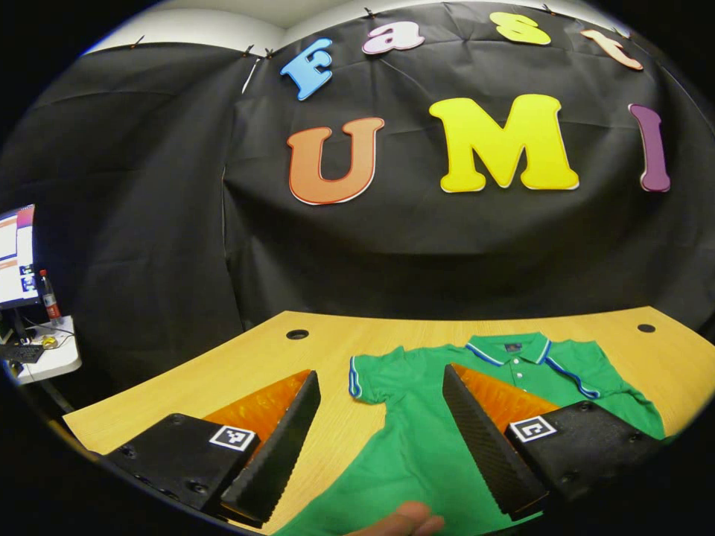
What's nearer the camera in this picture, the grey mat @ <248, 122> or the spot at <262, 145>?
Not in view.
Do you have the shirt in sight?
Yes.
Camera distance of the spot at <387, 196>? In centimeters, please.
55.5
